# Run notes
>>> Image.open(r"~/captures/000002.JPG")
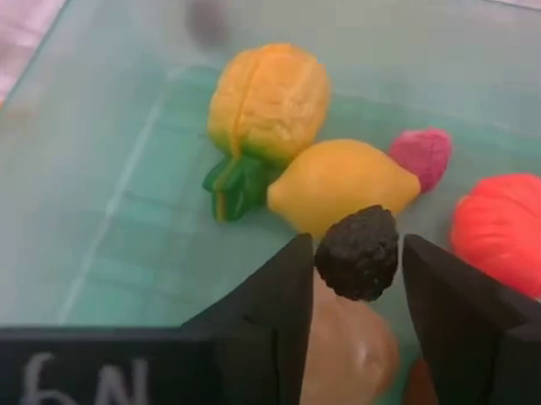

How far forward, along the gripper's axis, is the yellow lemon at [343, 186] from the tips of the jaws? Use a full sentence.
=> In the pointing direction, the distance still to close between the jaws and the yellow lemon at [343, 186] is 0.041m.
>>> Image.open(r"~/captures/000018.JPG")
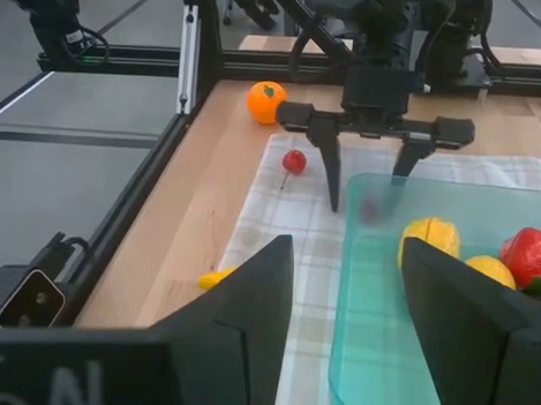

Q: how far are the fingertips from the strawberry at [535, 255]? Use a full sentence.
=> Distance from the claw tips to the strawberry at [535, 255] is estimated at 0.228m.
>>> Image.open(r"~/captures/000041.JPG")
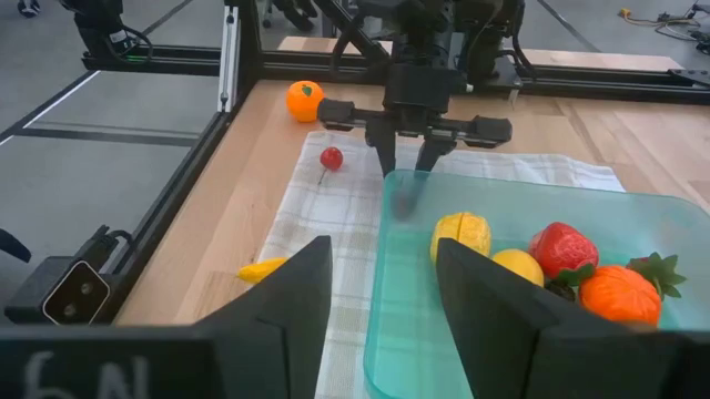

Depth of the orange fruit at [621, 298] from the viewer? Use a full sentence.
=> Measured from the camera, the orange fruit at [621, 298] is 0.254m away.
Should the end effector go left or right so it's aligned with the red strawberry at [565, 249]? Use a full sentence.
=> To center on the red strawberry at [565, 249], the arm must translate right.
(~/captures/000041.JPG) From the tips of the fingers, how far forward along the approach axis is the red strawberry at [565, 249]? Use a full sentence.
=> Projected onto the approach axis, the distance from the fingertips to the red strawberry at [565, 249] comes to 0.148m.
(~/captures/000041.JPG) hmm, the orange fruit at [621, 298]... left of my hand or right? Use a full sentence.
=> To grasp the orange fruit at [621, 298], the jaws have to slide right.
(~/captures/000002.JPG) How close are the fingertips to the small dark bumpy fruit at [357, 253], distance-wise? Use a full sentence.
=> From the fingertips, the distance to the small dark bumpy fruit at [357, 253] comes to 0.007m.
